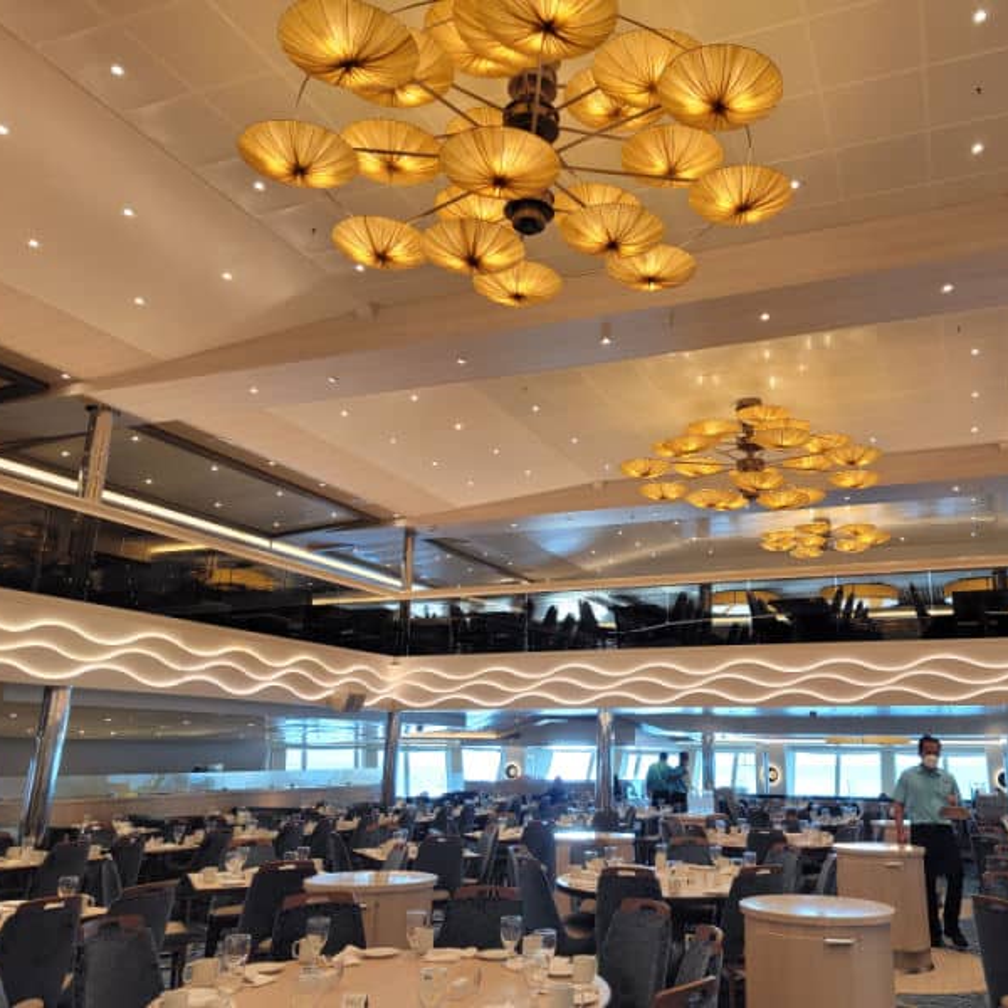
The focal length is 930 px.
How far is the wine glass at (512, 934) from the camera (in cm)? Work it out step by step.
Opposite edges: (512, 914), (512, 954)
Physical span: about 16.5 cm
Span in the image = 954 - 914 = 40 px
Depth = focal length * physical span / span in the image = 930 * 16.5 / 40 = 383.6 cm
